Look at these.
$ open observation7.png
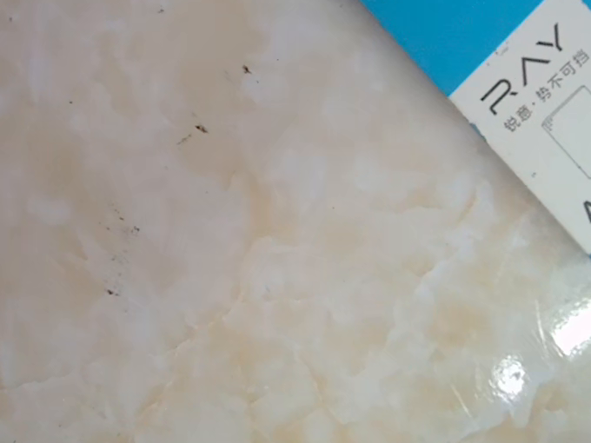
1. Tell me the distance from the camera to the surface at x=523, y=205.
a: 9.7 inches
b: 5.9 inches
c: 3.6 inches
a
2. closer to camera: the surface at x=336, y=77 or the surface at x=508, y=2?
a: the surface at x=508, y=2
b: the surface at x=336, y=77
a
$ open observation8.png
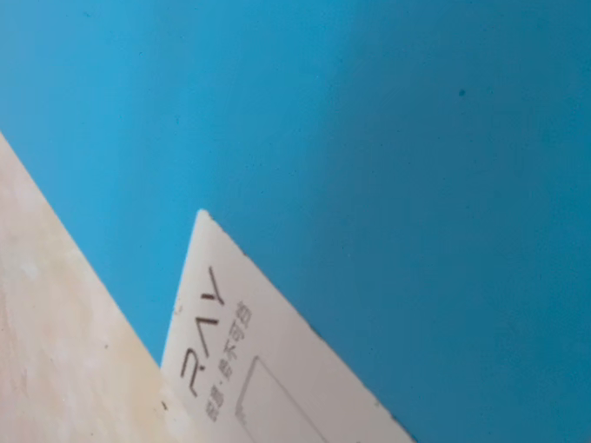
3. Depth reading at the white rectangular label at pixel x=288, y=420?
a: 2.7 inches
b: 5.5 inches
b
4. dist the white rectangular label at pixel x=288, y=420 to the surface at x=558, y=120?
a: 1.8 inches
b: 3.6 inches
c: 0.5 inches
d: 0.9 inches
b
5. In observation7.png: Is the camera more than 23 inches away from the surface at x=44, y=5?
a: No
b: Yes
a
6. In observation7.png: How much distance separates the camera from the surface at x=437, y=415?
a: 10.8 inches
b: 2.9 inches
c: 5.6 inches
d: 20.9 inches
a
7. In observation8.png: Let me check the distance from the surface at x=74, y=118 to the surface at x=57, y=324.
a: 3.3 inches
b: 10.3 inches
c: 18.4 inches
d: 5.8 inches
d
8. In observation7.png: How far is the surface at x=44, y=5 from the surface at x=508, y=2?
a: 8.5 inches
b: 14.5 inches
a
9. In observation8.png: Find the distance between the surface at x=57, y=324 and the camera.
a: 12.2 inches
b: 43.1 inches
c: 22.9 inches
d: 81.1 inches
a
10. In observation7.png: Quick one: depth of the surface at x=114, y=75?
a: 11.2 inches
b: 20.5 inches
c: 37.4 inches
a
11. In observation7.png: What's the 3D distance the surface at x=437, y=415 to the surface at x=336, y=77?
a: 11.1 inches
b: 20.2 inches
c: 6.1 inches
c
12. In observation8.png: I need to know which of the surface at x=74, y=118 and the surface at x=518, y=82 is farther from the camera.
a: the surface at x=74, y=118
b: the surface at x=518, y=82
a
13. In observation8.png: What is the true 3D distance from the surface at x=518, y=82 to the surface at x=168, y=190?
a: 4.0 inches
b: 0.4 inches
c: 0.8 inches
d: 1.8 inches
a
